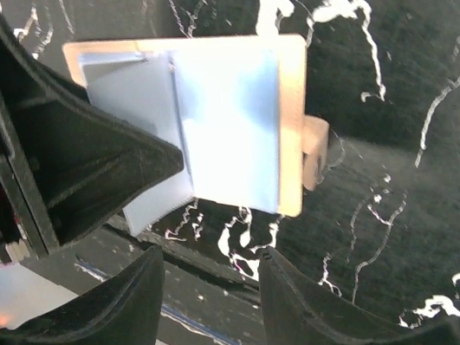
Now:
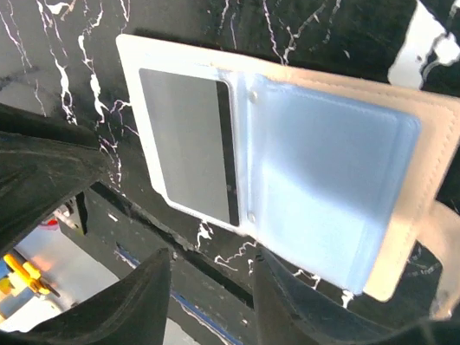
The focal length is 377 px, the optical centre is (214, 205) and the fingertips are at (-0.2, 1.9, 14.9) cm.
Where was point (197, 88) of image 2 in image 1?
[128, 71]
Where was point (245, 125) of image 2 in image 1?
[167, 91]
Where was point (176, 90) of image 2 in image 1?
[113, 77]
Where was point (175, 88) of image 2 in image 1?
[112, 76]
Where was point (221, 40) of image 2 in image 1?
[144, 32]
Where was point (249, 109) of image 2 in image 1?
[169, 78]
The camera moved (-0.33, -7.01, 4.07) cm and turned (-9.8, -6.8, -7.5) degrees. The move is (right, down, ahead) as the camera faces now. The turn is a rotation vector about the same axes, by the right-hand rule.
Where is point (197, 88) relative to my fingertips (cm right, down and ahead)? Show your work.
Match in image 1: (128, 71)
Lens distortion: small
Without the rotation = (128, 71) rotated by (9.8, 6.8, 7.5) degrees = (193, -12)
Shift in y = -12 - 88 = -100 px
Pixels from centre = -12 - 205 = -217 px
Depth = (focal length * move down - pixels from centre * move ahead) / shift = (377 * (-7.01) - (-217) * 4.07) / (-100) = (-2642.77 - (-883.19)) / (-100) = -1759.58 / (-100) = 17.6 cm
Right of the camera = (x - centre x) * depth / focal length = (197 - 214) * 17.6 / 377 = -0.8 cm
Down from the camera = (y - centre y) * depth / focal length = (88 - 205) * 17.6 / 377 = -5.5 cm
From the fingertips = (right, down, depth) - fingertips = (-0.8, -5.5, 17.6) - (-0.2, 1.9, 14.9) = (-0.6, -7.4, 2.7) cm
Between the fingers? no
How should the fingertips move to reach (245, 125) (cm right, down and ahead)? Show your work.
Match in image 1: (167, 91)
Lens distortion: small
Without the rotation = (167, 91) rotated by (9.8, 6.8, 7.5) degrees = (231, 14)
Shift in y = 14 - 125 = -111 px
Pixels from centre = 14 - 205 = -191 px
Depth = (focal length * move down - pixels from centre * move ahead) / shift = (377 * (-7.01) - (-191) * 4.07) / (-111) = (-2642.77 - (-777.37)) / (-111) = -1865.4 / (-111) = 16.8 cm
Right of the camera = (x - centre x) * depth / focal length = (245 - 214) * 16.8 / 377 = 1.4 cm
Down from the camera = (y - centre y) * depth / focal length = (125 - 205) * 16.8 / 377 = -3.6 cm
From the fingertips = (right, down, depth) - fingertips = (1.4, -3.6, 16.8) - (-0.2, 1.9, 14.9) = (1.6, -5.5, 1.9) cm
Between the fingers? no
